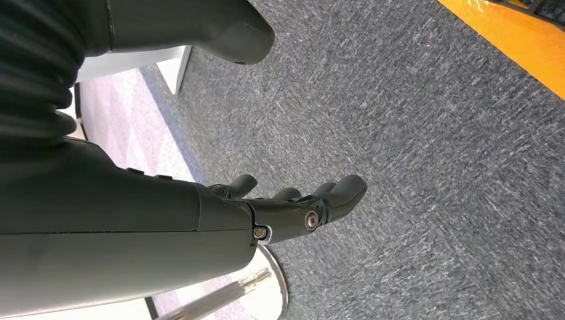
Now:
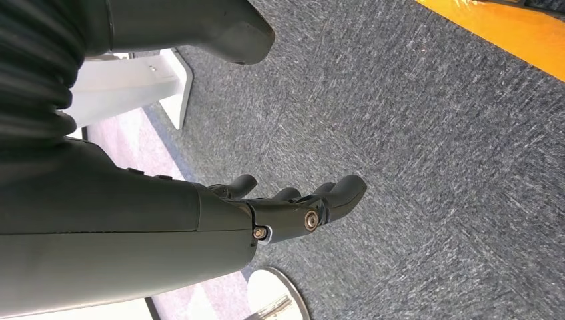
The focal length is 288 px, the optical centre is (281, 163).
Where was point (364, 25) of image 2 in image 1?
[373, 11]
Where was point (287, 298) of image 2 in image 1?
[267, 270]
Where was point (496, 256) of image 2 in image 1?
[466, 253]
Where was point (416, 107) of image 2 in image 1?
[413, 102]
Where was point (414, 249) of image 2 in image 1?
[393, 238]
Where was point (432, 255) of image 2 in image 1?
[409, 246]
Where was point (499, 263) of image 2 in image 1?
[469, 259]
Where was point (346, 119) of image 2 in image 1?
[343, 105]
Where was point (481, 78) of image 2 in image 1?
[480, 81]
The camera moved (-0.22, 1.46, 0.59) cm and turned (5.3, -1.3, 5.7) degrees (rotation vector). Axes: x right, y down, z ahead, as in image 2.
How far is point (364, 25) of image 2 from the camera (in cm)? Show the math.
Same point in image 1: (373, 11)
Lens distortion: small
With the camera's turn undone = (373, 11) rotated by (-5.3, 1.3, -5.7) degrees = (362, 34)
Parallax in y = 34 - 25 = 9 px, too small to triangulate
Depth ≈ 55.3 cm
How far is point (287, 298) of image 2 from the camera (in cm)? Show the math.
Same point in image 1: (267, 270)
Lens distortion: small
With the camera's turn undone = (267, 270) rotated by (-5.3, 1.3, -5.7) degrees = (286, 302)
Parallax in y = 302 - 298 = 4 px, too small to triangulate
Depth ≈ 89.7 cm
